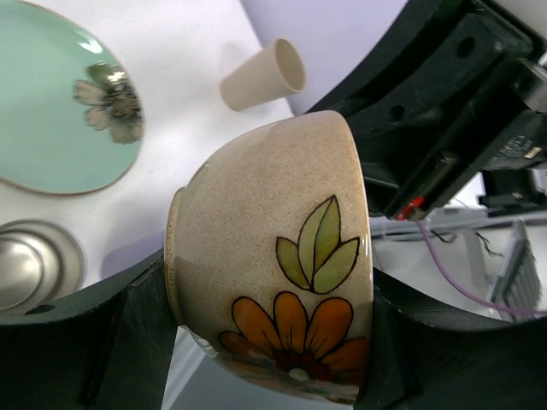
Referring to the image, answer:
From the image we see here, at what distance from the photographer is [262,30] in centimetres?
72.6

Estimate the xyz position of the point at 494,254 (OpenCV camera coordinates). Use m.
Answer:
(0.516, 0.111, 0.770)

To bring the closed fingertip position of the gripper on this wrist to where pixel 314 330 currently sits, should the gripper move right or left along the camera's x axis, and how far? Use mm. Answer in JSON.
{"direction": "right", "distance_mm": 17}

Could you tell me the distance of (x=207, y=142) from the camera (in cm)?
53.1

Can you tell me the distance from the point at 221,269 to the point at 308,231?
0.03 m

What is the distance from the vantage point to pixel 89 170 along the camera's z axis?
1.206 ft

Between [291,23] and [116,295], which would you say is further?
[291,23]

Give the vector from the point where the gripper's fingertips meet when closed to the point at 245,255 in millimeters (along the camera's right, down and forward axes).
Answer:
(-2, -4, -55)

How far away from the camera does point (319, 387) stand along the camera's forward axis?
101 millimetres

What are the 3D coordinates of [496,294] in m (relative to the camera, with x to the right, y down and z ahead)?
(0.405, 0.158, 0.599)

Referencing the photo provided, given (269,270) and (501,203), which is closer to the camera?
(269,270)

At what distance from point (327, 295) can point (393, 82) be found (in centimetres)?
11.1

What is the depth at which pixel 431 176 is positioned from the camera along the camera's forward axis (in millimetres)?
156

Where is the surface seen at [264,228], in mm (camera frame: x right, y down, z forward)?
(-2, 6, 94)

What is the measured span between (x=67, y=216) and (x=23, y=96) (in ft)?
0.42

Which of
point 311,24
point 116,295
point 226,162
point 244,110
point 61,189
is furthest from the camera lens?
point 311,24

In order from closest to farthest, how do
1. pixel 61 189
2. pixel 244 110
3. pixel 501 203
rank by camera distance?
pixel 61 189
pixel 501 203
pixel 244 110

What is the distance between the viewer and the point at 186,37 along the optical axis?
534 mm

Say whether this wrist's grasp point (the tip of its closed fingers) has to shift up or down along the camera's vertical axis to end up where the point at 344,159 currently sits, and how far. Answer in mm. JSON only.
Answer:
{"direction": "up", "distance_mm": 31}

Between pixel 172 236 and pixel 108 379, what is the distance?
0.151 feet

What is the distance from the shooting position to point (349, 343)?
0.09 meters

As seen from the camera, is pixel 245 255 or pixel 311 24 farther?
pixel 311 24

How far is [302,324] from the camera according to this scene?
0.09 metres

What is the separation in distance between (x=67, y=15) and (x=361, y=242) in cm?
46.2

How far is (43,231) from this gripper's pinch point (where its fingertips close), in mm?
226

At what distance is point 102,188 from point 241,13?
1.600 ft

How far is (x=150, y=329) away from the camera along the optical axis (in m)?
0.10
